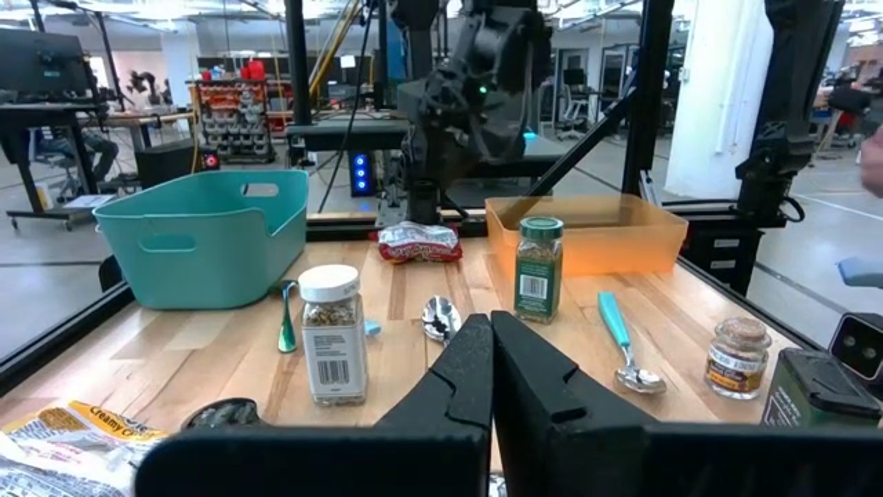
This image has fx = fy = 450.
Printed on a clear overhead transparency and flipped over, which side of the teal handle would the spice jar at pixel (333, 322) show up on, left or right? right
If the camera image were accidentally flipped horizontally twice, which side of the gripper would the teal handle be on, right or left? right
